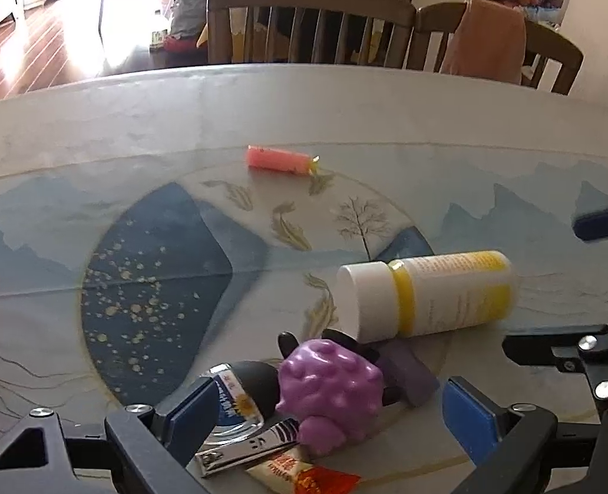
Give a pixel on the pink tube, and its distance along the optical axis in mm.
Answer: 278,161, 347 millimeters
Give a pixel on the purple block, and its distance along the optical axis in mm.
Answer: 413,375, 219 millimeters
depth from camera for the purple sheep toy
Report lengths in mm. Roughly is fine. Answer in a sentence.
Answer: It's roughly 181 millimeters from the lens.
